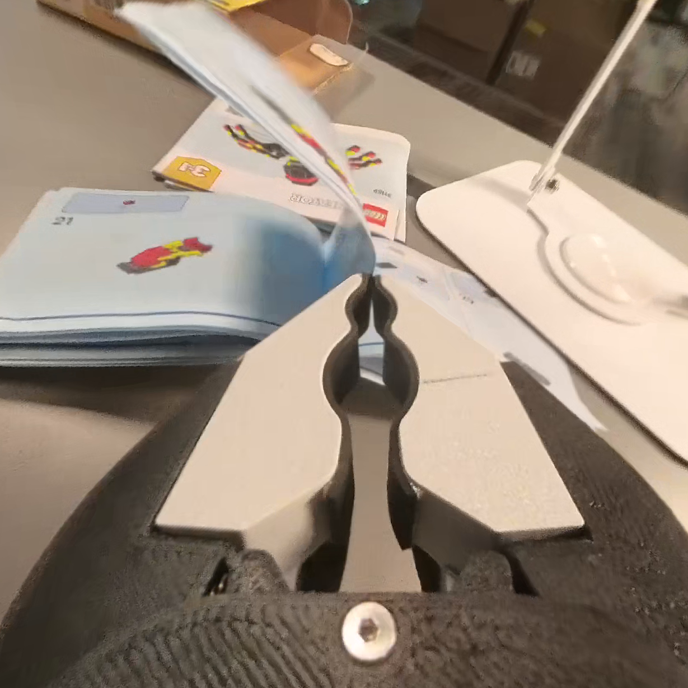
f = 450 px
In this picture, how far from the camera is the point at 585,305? About 259 millimetres from the camera.
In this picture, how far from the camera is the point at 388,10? About 2755 millimetres from the camera.
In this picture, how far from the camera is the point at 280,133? About 129 millimetres from the camera.
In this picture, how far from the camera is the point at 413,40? About 2373 millimetres from the camera.
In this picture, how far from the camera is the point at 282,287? About 192 millimetres from the camera.
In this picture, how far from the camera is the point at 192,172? About 251 millimetres from the camera.
